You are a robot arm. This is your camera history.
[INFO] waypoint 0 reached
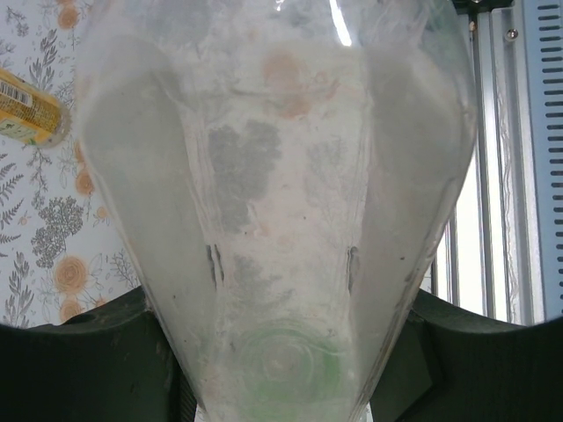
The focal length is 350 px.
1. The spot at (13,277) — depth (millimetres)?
393 millimetres
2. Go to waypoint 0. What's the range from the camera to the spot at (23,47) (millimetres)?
435 millimetres
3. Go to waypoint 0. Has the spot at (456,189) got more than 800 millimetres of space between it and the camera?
nope
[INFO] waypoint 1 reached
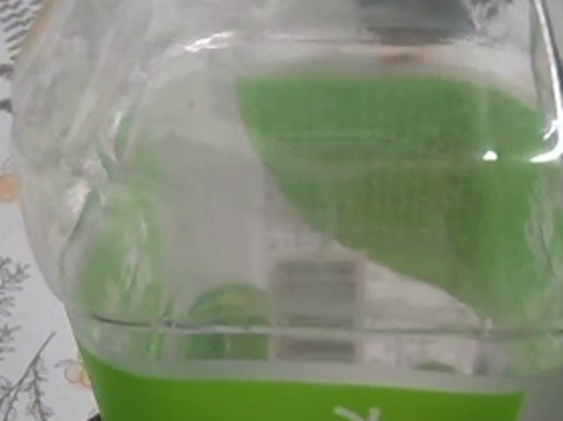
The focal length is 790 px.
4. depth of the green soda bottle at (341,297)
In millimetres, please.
70 millimetres
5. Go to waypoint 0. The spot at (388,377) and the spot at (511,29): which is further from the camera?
the spot at (511,29)
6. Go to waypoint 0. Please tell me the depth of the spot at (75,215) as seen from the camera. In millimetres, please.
390 millimetres
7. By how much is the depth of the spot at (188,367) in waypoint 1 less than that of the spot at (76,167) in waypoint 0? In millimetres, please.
329 millimetres
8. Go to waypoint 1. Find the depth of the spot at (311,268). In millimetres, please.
71 millimetres
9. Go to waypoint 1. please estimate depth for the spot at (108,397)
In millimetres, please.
77 millimetres
